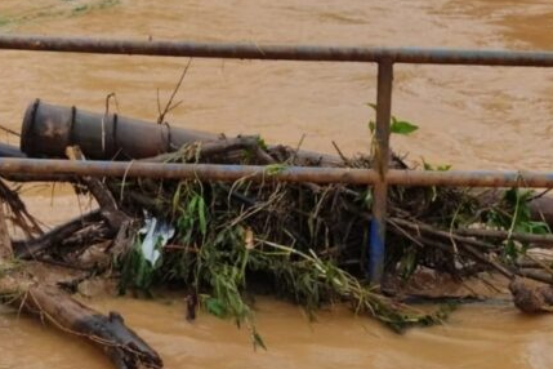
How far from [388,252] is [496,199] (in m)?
0.42

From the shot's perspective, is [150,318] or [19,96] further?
[19,96]

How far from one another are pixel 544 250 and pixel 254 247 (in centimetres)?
117

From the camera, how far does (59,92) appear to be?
23.0ft

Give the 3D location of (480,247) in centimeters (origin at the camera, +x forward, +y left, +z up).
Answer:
(356, -71, -22)

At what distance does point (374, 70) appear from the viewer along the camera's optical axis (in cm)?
795

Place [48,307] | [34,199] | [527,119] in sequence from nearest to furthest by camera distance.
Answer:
[48,307] → [34,199] → [527,119]

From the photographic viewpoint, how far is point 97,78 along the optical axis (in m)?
7.36

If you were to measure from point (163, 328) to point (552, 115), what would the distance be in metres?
4.35

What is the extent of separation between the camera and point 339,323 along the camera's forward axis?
3.40 m

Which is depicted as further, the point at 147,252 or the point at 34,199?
the point at 34,199

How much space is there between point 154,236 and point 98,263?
31 centimetres

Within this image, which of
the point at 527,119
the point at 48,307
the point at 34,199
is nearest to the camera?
the point at 48,307

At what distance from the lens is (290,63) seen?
7.82 metres

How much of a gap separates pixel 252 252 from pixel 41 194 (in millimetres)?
1828

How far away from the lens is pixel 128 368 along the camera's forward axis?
2.99 m

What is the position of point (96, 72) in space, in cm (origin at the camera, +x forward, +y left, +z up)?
(747, 133, 82)

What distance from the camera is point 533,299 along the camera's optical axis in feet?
11.4

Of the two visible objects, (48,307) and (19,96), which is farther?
(19,96)

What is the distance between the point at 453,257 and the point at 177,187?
102cm

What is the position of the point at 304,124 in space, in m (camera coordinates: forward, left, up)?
(6.57, -0.18, 0.39)

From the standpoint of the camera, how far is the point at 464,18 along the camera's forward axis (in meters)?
9.89

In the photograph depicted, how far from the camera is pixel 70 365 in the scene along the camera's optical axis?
307 centimetres
